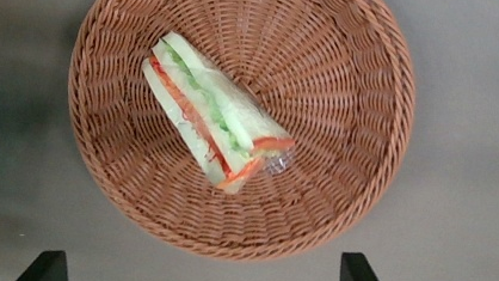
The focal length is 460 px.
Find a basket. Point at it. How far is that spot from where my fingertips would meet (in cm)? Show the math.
Where the fingertips would meet: pixel (207, 258), depth ≈ 16.3 cm
Basket: pixel (358, 44), depth ≈ 39.8 cm
Ahead = object depth - fingertip depth = 39.8 - 16.3 = 23.5 cm
Right of the fingertips ≈ 11.2 cm
Down from the fingertips ≈ -10.8 cm
Distance = sqrt(ahead^2 + right^2 + down^2) = sqrt(23.5^2 + 11.2^2 + (-10.8)^2) = 28.2 cm
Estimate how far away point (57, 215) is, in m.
0.50
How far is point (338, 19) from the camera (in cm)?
40.0
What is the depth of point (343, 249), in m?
0.49
